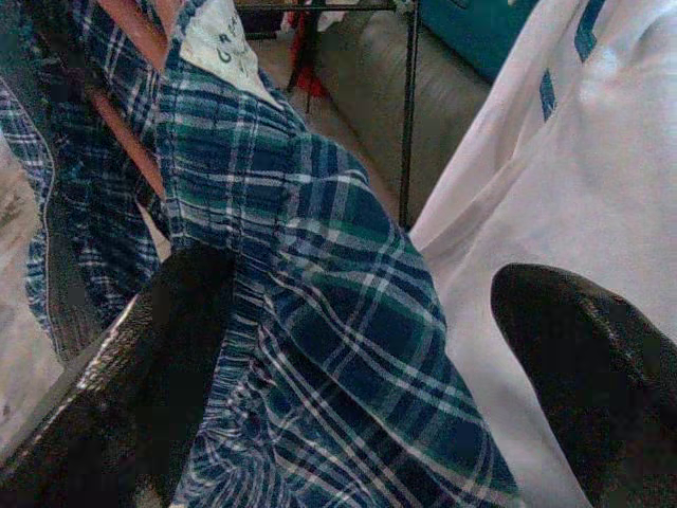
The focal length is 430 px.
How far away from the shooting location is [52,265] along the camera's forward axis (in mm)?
147

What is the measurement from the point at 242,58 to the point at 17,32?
0.250 ft

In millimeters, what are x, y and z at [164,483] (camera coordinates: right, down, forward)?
(-29, 37, 69)

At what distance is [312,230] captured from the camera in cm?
8.9

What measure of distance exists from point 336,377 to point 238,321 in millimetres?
30

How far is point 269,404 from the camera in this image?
110mm

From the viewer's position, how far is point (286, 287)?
0.094 m

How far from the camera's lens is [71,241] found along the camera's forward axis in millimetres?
150

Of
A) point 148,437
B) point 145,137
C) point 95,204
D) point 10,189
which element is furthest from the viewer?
point 10,189

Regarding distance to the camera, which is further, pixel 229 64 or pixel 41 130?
pixel 41 130

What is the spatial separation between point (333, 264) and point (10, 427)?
900 mm

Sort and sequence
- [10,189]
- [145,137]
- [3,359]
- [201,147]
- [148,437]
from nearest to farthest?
[148,437] → [201,147] → [145,137] → [3,359] → [10,189]

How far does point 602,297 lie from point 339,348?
5.0 centimetres

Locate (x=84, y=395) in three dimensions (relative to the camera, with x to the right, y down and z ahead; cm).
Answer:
(-3.3, 1.8, 5.4)

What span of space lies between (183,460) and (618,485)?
0.239ft

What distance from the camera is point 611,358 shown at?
6.7cm

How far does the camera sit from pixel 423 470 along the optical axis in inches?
3.59

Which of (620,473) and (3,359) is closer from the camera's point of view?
(620,473)

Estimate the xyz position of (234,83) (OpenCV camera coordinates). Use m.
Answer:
(-0.021, -0.033, 0.083)

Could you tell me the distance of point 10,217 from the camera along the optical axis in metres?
0.994

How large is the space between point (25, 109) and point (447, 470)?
148 millimetres

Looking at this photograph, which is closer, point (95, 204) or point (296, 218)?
point (296, 218)

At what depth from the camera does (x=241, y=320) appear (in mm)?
105
